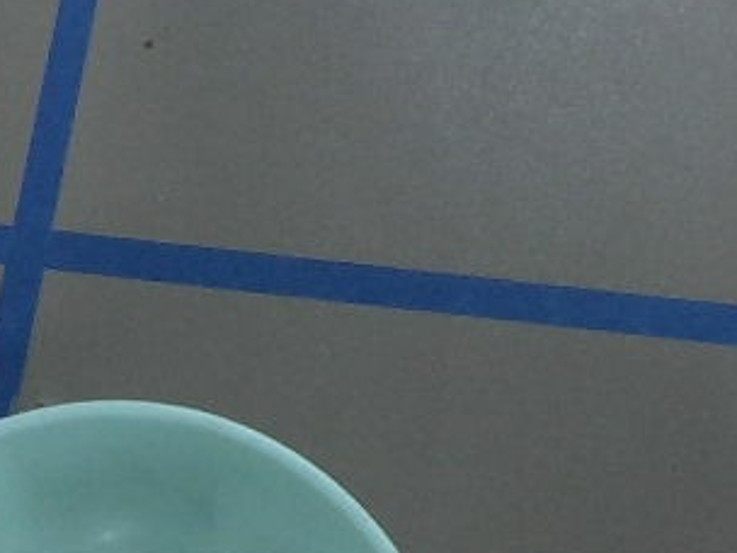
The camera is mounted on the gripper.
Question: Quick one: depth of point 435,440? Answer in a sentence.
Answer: The distance from the camera to point 435,440 is 27.0cm.

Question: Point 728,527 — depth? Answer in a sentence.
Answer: From the lens, point 728,527 is about 26.4cm away.

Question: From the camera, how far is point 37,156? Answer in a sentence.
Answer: Point 37,156 lies at roughly 28.7cm from the camera.

